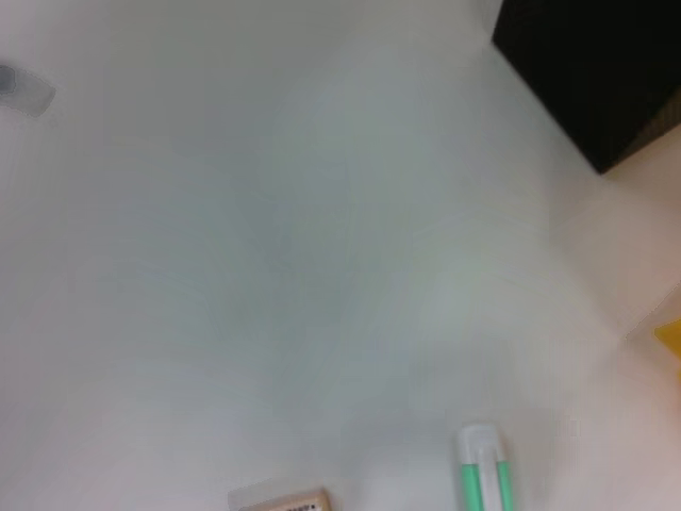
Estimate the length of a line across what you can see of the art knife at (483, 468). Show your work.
Real span: about 1.5 cm
Endpoints: (461, 471), (507, 465)
Apparent span = sqrt((507 - 461)^2 + (471 - 465)^2) = 46 px
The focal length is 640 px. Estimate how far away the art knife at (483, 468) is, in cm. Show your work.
Distance = focal length * real span / apparent span = 640 * 1.5 / 46 = 20.9 cm
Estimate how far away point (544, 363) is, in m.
0.227
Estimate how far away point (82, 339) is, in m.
0.234
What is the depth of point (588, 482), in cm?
21.7
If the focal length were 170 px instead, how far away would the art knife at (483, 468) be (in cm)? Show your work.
Distance = focal length * real span / apparent span = 170 * 1.5 / 46 = 5.5 cm
